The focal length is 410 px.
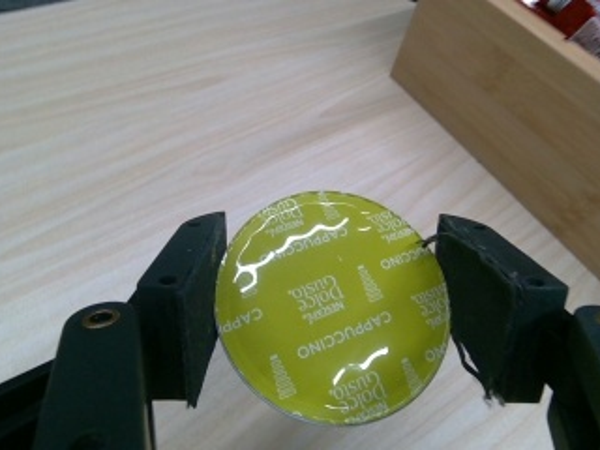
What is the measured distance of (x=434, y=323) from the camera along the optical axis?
0.274 feet

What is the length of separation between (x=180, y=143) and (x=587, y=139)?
199 millimetres

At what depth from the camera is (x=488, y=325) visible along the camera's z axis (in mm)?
77

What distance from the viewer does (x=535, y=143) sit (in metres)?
0.206

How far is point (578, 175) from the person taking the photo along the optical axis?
195 mm

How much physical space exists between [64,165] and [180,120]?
0.064 metres

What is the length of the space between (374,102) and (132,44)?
159 millimetres

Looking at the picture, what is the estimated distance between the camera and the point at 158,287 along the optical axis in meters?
0.068

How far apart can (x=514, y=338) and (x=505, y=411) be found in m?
0.120

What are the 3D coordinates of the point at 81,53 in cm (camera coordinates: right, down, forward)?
(-13.5, -10.6, 24.7)

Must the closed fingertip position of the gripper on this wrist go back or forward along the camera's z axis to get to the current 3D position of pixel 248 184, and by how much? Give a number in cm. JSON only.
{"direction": "forward", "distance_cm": 9.7}

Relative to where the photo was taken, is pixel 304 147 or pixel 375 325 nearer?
pixel 375 325

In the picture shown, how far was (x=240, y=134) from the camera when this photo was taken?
0.228m

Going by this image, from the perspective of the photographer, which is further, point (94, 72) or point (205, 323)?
point (94, 72)

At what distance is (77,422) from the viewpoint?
0.046 metres

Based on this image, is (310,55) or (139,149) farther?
(310,55)

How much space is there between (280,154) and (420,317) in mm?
156

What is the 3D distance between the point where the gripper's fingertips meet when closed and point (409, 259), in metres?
0.028

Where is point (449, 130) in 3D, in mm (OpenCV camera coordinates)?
(91, -58, 249)

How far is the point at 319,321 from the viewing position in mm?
82

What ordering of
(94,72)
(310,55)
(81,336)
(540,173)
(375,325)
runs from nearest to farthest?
(81,336) → (375,325) → (540,173) → (94,72) → (310,55)

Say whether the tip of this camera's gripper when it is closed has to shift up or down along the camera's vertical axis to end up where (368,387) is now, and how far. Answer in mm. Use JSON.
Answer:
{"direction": "down", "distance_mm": 25}

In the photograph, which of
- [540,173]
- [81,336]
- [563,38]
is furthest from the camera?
[540,173]

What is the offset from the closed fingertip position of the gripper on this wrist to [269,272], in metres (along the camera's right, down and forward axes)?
(-0.016, 0.004, -0.025)

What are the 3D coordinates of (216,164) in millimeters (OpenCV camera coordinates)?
(-44, -32, 214)

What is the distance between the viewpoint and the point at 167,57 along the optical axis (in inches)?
10.06

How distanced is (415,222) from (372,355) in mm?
141
